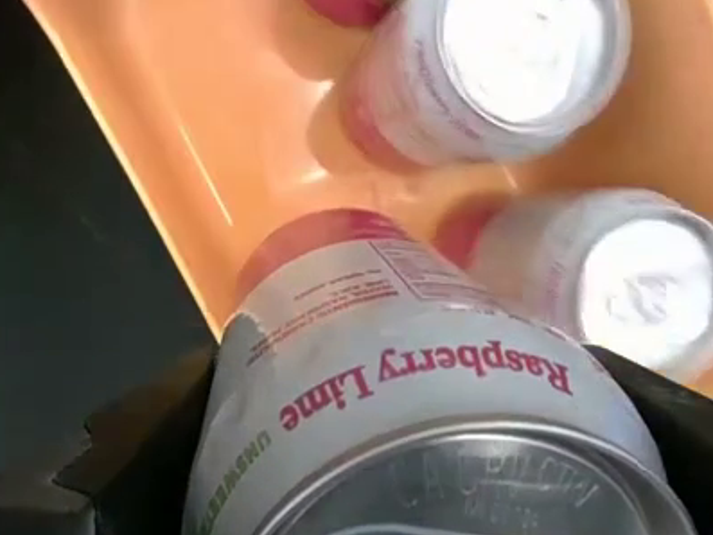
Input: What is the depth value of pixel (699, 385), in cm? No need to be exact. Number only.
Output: 18
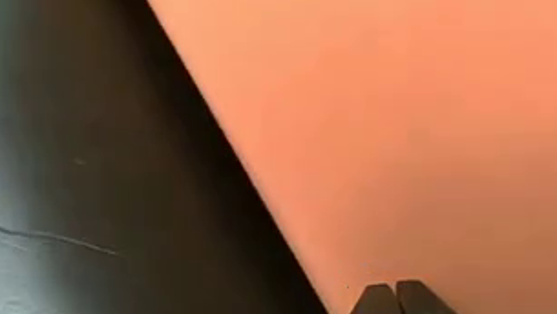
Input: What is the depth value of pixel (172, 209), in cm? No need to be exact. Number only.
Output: 14
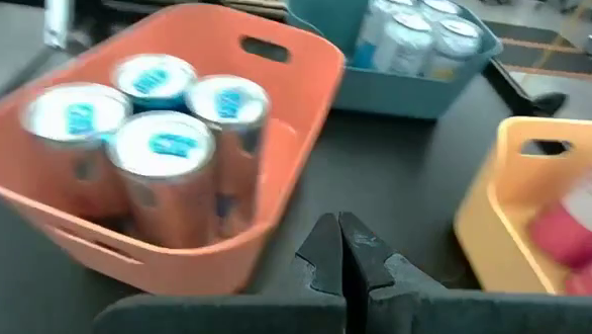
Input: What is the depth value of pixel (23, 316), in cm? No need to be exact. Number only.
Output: 23
